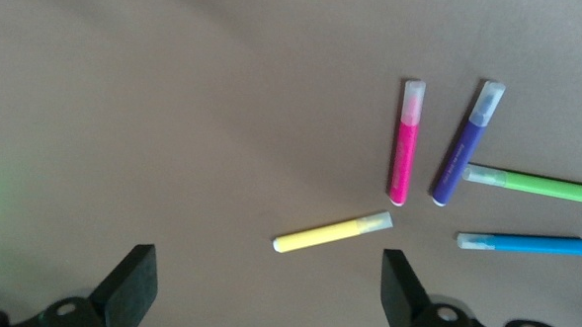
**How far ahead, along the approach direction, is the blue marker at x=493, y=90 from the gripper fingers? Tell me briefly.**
About 14 centimetres along the axis.

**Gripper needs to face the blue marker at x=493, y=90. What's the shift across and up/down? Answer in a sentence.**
I'd say 17 centimetres right and 8 centimetres up.

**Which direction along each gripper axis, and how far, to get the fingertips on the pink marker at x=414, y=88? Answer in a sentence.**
Move 11 centimetres right, 8 centimetres up and 14 centimetres forward.

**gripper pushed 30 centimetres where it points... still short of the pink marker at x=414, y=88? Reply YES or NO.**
NO.

